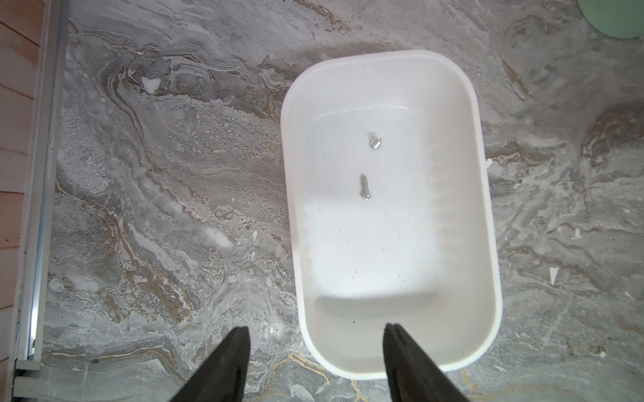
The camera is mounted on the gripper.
Lateral shift needed to align the end effector with the shallow white box located at (394,257)? Answer in mm.
82 mm right
What up/down adjustment of the end effector, in its own frame, centers it on the small silvery screw located at (363,176)? Answer in mm.
5 mm up
To get my fingers lined up with the small silvery screw located at (363,176), which way and how far do I move sideways? Answer in mm.
50 mm right
How far does the hand have to reach forward to get level with the shallow white box located at (394,257)? Answer in mm.
127 mm
